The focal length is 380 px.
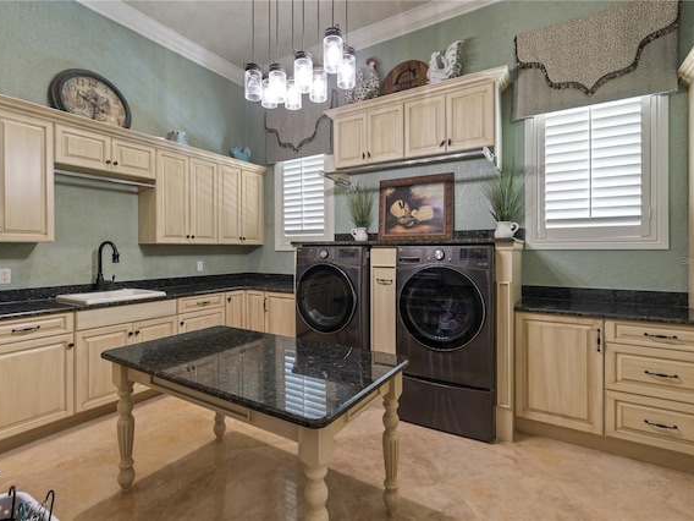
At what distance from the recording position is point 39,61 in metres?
2.86

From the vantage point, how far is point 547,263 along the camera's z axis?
9.90 ft

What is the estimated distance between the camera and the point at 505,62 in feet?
10.4

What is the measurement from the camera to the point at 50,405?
246 cm

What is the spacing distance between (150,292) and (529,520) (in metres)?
3.17

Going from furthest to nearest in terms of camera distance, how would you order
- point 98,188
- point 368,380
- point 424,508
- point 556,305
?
1. point 98,188
2. point 556,305
3. point 424,508
4. point 368,380

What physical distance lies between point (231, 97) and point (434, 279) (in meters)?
3.38

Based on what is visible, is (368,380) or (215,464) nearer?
(368,380)

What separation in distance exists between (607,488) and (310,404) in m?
1.88

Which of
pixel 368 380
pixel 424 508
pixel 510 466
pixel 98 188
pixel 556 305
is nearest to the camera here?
pixel 368 380

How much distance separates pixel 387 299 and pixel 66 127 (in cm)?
273

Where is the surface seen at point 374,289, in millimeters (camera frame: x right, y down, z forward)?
(215, 229, 3012)

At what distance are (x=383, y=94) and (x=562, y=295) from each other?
7.82 feet

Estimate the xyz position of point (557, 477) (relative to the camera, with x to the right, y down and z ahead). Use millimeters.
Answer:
(1183, 1222, 2166)

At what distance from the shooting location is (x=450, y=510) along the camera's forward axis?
188cm

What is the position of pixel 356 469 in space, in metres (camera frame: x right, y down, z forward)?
(0.05, 1.22, 2.20)

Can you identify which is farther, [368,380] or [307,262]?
[307,262]

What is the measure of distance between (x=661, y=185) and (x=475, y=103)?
1.38m

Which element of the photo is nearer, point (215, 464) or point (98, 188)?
point (215, 464)

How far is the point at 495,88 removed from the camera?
2859mm

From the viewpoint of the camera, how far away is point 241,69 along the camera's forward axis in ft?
14.5

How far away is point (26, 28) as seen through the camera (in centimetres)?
278

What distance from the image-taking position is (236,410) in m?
1.38
